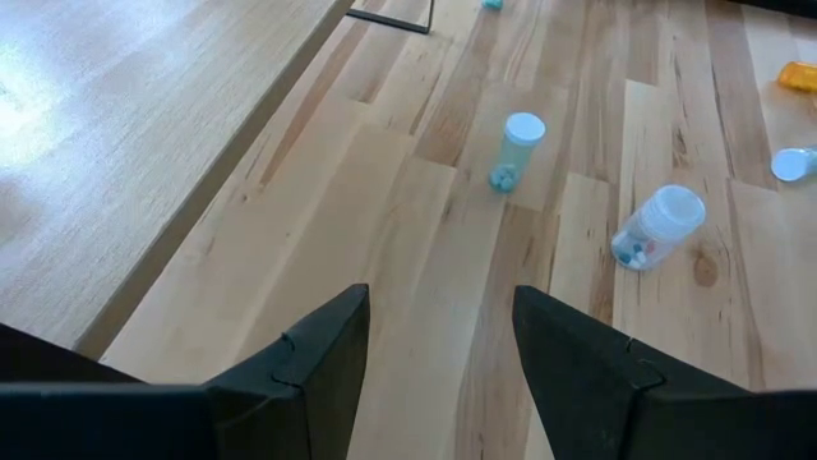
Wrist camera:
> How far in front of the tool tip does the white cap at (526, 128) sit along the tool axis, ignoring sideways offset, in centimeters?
19.2 cm.
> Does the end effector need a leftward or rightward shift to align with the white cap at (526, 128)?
Right.
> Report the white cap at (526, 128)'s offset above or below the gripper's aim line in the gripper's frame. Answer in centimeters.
Up: 2.7 cm.
